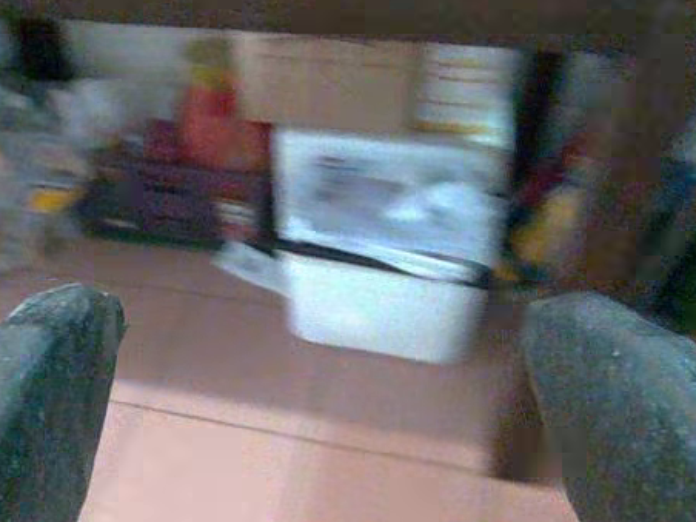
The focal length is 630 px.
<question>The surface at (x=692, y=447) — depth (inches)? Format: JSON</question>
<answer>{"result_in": 2.6}</answer>
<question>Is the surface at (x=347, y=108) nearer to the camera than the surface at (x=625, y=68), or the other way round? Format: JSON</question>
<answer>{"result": "surface at (x=625, y=68)"}</answer>
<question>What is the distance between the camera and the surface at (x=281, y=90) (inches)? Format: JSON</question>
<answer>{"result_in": 40.2}</answer>
